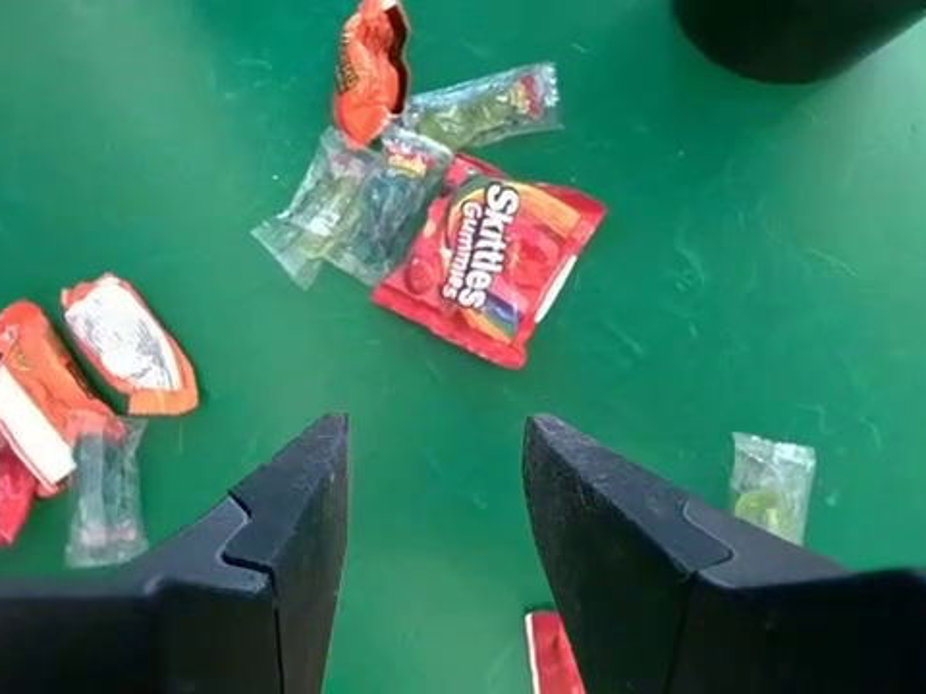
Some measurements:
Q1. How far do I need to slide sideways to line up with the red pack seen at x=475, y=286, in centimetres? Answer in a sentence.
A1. Lining my fingers up with the red pack seen at x=475, y=286 takes a sideways move of 2.6 centimetres right.

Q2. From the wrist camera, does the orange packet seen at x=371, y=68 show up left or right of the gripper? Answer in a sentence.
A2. To bring the tool in line with the orange packet seen at x=371, y=68, nudge it left.

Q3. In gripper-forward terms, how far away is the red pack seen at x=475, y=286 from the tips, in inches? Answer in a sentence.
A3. The forward distance from the fingertips along the tool axis to the red pack seen at x=475, y=286 is 7.1 inches.

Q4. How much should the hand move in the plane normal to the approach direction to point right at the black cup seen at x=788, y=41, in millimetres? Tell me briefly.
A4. Move the gripper 164 millimetres right and 83 millimetres up.

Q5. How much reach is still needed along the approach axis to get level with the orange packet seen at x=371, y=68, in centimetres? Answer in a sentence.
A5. The along-axis distance from the fingertips to the orange packet seen at x=371, y=68 works out to 23.4 centimetres.

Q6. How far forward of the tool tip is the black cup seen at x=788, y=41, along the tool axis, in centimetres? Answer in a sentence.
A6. For the fingertips to be even with the black cup seen at x=788, y=41, the arm must advance 21.0 centimetres.

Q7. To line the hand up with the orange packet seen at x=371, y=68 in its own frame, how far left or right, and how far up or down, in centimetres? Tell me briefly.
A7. Move 2.2 centimetres left and 7.3 centimetres up.

